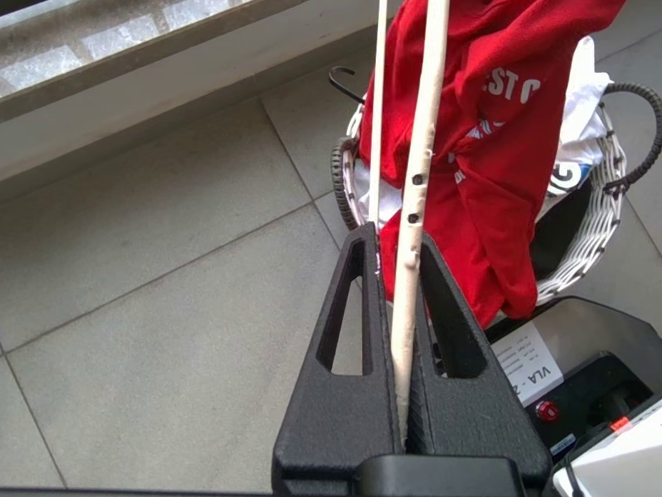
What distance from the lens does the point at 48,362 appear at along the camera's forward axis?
2.670ft

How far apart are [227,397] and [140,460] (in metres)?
0.18

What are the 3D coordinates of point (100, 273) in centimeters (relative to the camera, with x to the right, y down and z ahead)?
(-40.9, 4.5, 84.5)

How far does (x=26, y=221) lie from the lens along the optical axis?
83.8 centimetres

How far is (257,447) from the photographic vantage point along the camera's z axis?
831mm

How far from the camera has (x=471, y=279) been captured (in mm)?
520

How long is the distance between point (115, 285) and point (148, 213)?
0.461ft

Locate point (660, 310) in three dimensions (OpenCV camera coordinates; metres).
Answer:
(0.688, 0.128, 0.954)

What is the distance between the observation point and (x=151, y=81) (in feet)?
2.37

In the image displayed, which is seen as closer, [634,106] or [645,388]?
[645,388]

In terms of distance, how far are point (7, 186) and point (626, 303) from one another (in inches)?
46.49

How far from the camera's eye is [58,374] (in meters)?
0.81

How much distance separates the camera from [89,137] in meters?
0.79

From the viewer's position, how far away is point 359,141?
22.11 inches

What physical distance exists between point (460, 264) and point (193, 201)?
0.55 meters

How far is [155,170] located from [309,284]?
0.35m

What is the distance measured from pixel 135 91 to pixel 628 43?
1033 mm

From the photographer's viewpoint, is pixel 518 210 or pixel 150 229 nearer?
pixel 518 210

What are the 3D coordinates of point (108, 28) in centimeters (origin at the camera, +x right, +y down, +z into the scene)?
(-29.4, -29.1, 63.2)

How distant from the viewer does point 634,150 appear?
1001mm

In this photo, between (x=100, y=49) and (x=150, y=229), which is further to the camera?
(x=150, y=229)

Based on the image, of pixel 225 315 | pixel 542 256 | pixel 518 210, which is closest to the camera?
pixel 518 210

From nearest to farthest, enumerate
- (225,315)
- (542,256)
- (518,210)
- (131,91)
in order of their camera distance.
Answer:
1. (518,210)
2. (542,256)
3. (131,91)
4. (225,315)
